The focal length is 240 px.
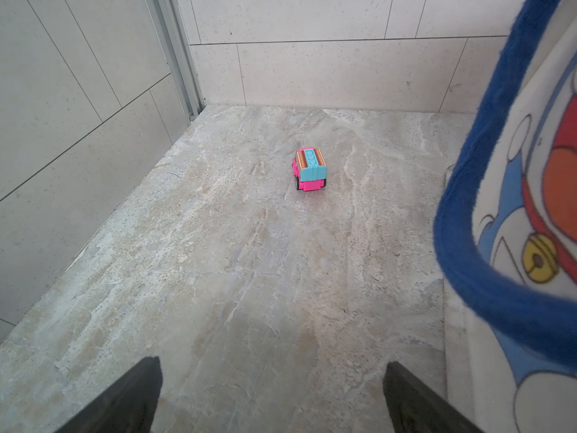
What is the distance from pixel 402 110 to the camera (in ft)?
1.225

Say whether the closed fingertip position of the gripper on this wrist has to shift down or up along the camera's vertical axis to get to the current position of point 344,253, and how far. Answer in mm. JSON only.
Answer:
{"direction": "up", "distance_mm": 23}

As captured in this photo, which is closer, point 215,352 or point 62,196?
point 215,352

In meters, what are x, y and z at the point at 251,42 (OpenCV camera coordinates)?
(-0.054, -0.238, 0.357)

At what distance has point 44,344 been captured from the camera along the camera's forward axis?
167mm

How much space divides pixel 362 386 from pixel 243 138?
28.6cm

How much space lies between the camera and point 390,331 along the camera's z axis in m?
0.162

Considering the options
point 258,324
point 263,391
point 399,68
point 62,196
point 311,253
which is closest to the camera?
point 263,391

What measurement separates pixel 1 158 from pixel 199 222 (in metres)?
0.176

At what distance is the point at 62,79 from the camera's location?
9.58 inches

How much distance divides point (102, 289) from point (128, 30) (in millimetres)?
311

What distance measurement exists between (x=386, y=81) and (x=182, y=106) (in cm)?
33.1

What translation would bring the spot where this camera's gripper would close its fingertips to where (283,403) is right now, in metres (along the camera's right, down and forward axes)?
(0.001, 0.050, 0.045)

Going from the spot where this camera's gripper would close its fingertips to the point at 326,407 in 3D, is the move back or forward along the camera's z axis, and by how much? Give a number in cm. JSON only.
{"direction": "forward", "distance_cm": 4.3}

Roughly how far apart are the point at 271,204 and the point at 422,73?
27.5 cm

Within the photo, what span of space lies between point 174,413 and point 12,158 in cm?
25.3

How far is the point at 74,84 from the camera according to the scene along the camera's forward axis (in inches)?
10.05

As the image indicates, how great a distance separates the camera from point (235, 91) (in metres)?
0.410

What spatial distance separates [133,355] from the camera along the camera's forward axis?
16.0cm

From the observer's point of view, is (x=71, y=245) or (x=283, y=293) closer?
(x=283, y=293)

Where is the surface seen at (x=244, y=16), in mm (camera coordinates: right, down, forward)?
(-62, -259, 338)

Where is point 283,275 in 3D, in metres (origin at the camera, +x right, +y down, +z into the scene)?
(-0.005, 0.045, 0.193)

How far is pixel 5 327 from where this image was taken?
8.44 inches

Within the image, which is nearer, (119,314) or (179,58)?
(119,314)

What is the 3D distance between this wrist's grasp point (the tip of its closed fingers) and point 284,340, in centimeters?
7.2

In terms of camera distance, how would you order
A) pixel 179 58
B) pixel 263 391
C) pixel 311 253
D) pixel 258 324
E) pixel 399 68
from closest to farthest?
pixel 263 391
pixel 258 324
pixel 311 253
pixel 399 68
pixel 179 58

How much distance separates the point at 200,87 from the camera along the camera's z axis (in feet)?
1.364
